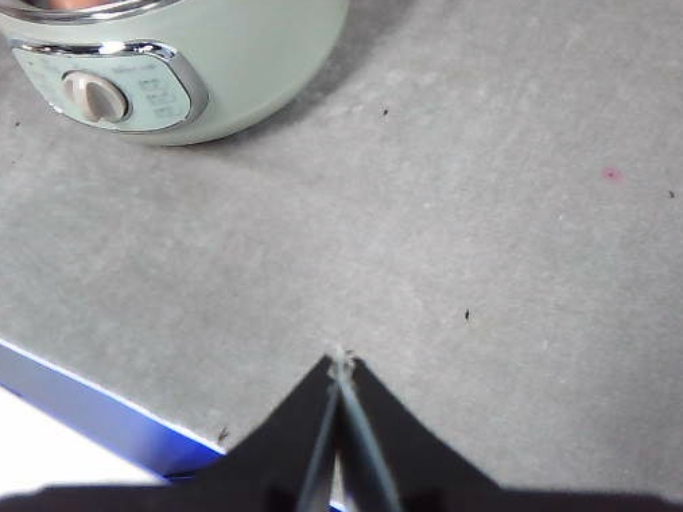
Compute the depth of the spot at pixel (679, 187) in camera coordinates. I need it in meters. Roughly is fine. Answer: 0.37 m.
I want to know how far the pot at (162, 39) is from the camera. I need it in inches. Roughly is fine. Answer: Looks like 13 in.
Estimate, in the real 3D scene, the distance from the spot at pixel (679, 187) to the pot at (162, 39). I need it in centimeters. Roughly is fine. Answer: Estimated: 32 cm.
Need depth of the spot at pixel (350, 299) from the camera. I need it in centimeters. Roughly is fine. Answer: The spot at pixel (350, 299) sits about 38 cm away.
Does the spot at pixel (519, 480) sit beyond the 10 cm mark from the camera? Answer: yes
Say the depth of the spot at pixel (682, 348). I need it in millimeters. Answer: 334 mm from the camera.
